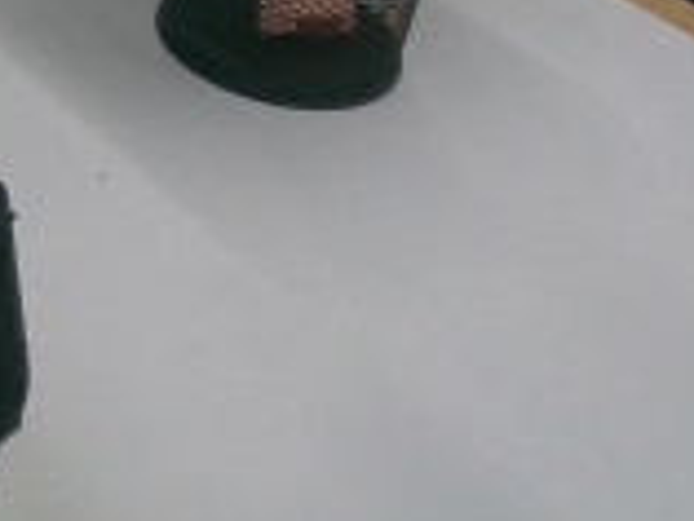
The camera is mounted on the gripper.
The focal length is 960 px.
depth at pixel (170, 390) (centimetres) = 20.0
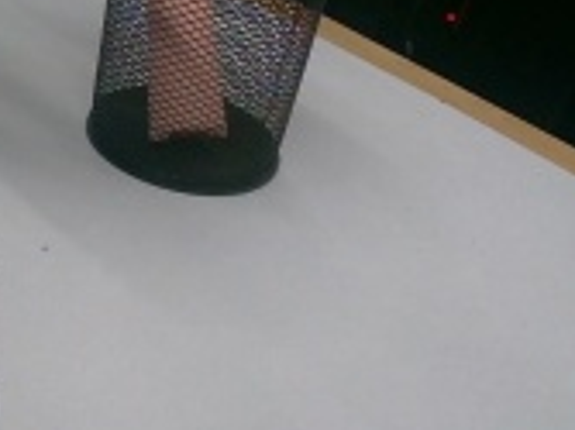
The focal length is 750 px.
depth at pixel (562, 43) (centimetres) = 169.2
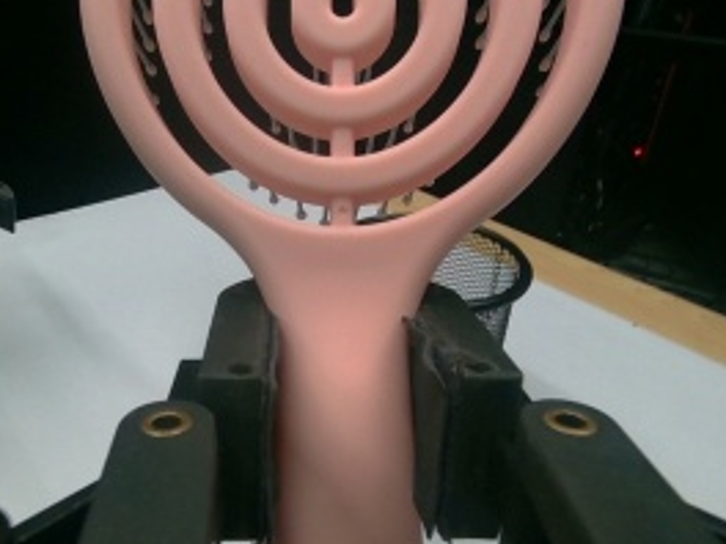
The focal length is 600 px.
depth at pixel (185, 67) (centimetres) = 8.5
